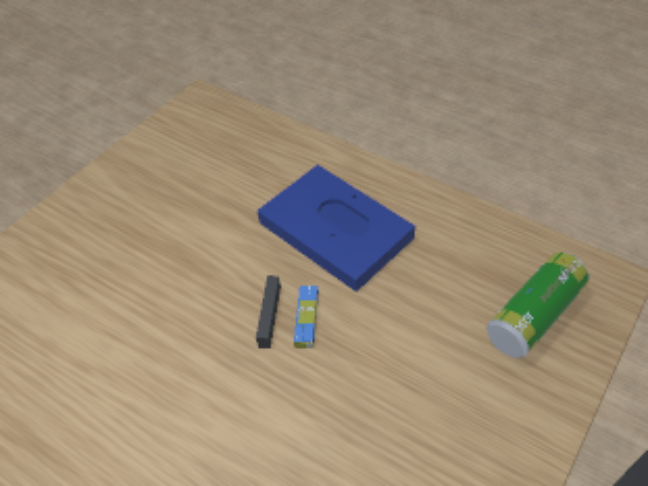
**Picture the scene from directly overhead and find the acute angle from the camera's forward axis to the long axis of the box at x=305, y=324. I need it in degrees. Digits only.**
8

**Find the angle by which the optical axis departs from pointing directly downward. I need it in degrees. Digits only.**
40

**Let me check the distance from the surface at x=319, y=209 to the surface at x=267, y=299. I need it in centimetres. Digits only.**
15.2

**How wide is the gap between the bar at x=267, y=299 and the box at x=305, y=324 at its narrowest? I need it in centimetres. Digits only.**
2.5

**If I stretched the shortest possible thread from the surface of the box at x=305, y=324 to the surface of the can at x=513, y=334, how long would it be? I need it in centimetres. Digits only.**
19.3

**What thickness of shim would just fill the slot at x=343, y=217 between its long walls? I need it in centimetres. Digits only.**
3.8

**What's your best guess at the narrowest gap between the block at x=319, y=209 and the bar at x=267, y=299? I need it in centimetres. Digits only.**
5.3

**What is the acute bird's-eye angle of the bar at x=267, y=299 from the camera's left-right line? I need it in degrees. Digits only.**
84

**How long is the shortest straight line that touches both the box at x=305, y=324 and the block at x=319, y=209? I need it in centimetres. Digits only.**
2.9

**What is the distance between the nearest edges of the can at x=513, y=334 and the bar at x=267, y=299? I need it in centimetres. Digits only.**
24.0

